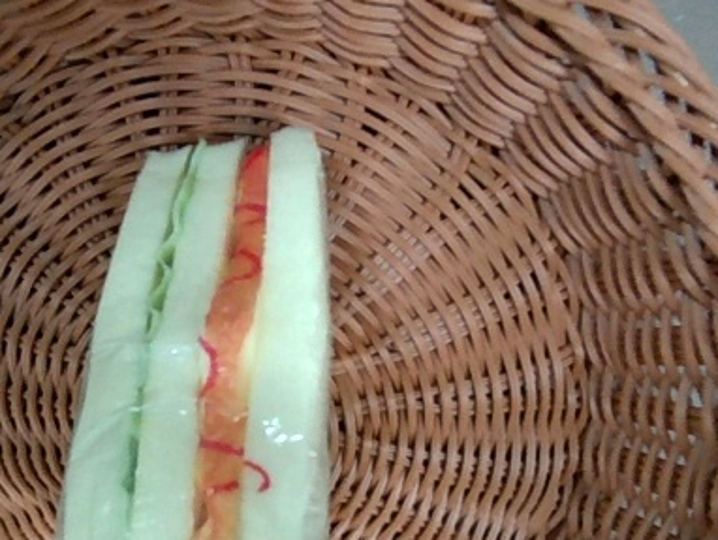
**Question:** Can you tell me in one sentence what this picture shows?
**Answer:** A clear-wrapped sandwich with white bread, a green layer and an orange-red filling lies in a brown woven basket.

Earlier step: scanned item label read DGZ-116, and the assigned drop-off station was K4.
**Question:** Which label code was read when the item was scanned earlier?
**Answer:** It was DGZ-116.

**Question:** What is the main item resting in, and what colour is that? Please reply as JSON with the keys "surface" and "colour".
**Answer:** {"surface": "woven wicker basket", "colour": "brown"}

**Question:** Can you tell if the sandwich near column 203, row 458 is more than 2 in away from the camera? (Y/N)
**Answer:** Y

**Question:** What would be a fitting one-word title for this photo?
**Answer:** Sandwich

